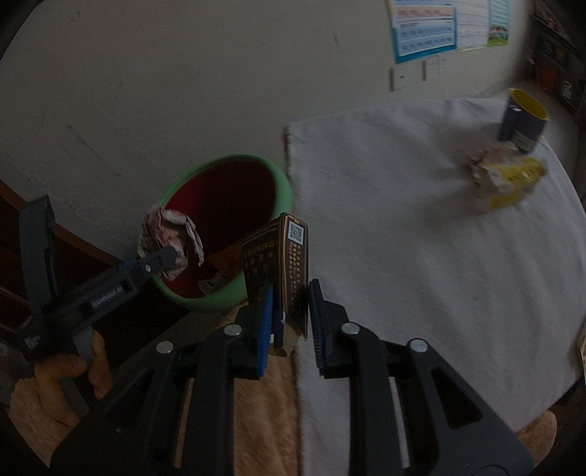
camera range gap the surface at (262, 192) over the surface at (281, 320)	28.0 cm
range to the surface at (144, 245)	22.4 cm
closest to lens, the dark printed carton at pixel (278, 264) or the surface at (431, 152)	The dark printed carton at pixel (278, 264)
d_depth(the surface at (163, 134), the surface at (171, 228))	15.4 cm
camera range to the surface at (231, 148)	51.1 cm
